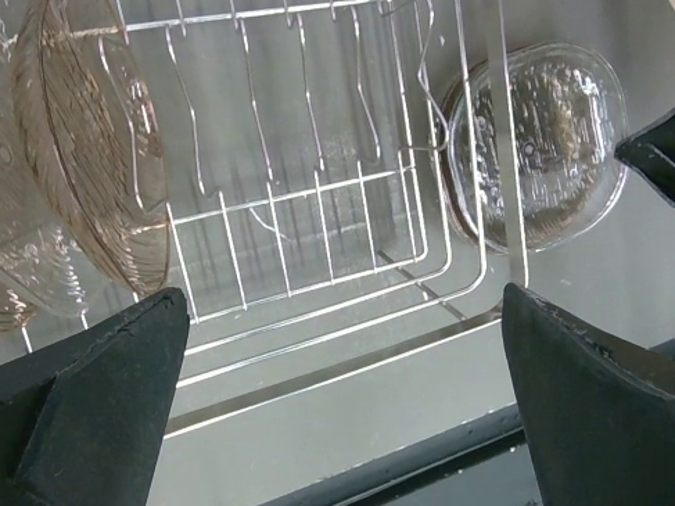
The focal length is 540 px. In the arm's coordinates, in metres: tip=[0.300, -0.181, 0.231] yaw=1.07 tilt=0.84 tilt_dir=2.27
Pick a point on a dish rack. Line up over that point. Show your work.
Dish rack: at (286, 35)
Spot straight below the gripper: (220, 227)
Gap right in the image: about 0.044 m
Gap up in the image: about 0.122 m
Image right, in the arm's axes = (cos(yaw), sin(yaw)) = (cos(1.07), sin(1.07)) = (0.480, 0.877)
Image up, in the arm's axes = (-sin(yaw), cos(yaw)) = (-0.877, 0.480)
Move = gap right * image right + gap up * image up = 0.044 * (0.480, 0.877) + 0.122 * (-0.877, 0.480) = (-0.086, 0.097) m
Target = tip + move = (0.300, -0.181) + (-0.086, 0.097) = (0.214, -0.084) m
Distance to move = sqrt((-0.086)^2 + 0.097^2) = 0.130 m
Lined up before the move (within 0.02 m)? 0.130 >= 0.02, so no
